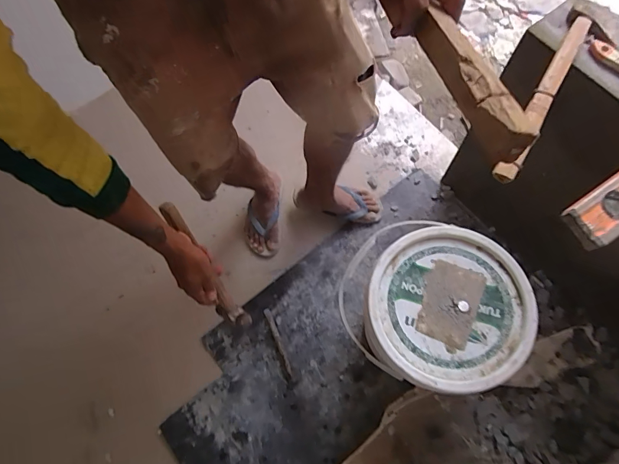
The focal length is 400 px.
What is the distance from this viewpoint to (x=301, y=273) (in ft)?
3.58

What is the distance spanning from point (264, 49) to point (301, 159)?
67.1 centimetres

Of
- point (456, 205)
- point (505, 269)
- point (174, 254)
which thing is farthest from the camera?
point (456, 205)

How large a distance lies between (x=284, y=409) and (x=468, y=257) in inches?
22.93

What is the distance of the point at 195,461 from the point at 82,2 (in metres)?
0.96

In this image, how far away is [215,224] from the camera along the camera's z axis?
1133mm

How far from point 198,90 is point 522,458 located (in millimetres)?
1023

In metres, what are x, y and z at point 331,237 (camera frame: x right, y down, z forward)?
(0.062, 0.014, 1.123)

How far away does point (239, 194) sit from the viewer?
45.35 inches

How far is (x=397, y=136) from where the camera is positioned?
1221mm

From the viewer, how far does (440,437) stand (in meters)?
0.92

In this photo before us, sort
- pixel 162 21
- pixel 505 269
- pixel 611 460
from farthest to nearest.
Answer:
1. pixel 611 460
2. pixel 505 269
3. pixel 162 21

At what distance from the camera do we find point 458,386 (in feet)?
2.29

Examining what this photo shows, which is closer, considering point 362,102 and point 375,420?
point 362,102

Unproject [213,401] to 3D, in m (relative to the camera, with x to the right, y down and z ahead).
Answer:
(-0.241, 0.426, 1.000)

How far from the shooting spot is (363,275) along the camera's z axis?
1.09 meters

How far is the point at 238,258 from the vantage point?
110.8cm

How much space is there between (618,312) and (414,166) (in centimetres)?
61.4

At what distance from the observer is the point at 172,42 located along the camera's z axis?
1.733ft

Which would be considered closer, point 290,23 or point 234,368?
point 290,23

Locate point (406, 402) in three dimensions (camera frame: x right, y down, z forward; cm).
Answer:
(22.3, 39.1, 91.5)

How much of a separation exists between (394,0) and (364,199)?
0.73 meters

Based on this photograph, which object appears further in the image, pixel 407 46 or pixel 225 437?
pixel 407 46
